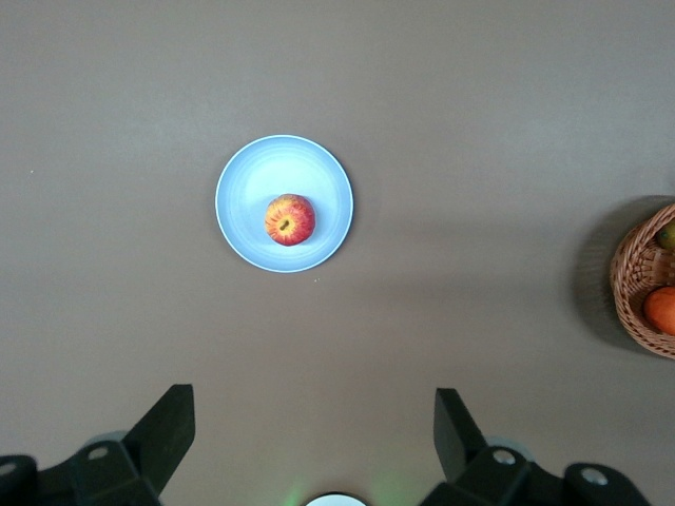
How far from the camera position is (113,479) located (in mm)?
92

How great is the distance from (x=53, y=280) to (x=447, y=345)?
2.088ft

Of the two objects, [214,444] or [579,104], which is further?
[214,444]

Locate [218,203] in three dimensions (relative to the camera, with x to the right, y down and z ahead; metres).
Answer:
(-0.177, -0.078, 0.594)

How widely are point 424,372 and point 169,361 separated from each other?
0.419 meters

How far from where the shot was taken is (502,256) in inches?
24.94

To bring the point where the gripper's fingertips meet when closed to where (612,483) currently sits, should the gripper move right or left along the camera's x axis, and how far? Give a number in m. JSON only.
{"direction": "right", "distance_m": 0.073}

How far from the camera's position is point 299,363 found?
0.668m

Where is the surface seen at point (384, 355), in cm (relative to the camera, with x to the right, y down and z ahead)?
(7.1, 16.0, 66.6)

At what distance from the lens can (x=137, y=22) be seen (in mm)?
567

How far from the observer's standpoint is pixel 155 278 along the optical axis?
640 mm

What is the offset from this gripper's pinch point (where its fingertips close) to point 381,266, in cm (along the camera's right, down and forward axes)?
(7.3, -4.9, 47.2)

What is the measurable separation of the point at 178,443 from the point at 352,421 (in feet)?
1.957

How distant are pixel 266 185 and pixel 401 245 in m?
0.223

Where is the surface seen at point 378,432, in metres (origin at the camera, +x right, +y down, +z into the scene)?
(0.063, 0.298, 0.693)

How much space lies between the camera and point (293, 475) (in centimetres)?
70.9

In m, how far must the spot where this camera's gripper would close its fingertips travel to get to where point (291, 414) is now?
0.564

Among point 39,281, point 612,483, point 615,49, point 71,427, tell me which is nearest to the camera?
point 612,483

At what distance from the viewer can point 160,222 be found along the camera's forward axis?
622 mm

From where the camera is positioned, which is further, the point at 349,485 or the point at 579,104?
the point at 349,485

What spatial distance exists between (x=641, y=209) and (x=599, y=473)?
669 millimetres

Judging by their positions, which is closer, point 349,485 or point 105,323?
point 105,323

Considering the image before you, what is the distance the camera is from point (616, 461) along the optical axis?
2.304ft

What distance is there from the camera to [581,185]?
2.007ft

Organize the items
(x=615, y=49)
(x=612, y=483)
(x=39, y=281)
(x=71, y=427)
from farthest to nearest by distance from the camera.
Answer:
1. (x=71, y=427)
2. (x=39, y=281)
3. (x=615, y=49)
4. (x=612, y=483)

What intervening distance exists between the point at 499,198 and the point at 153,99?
0.530m

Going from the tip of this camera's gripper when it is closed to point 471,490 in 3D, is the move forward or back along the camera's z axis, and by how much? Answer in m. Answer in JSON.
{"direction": "back", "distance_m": 0.076}
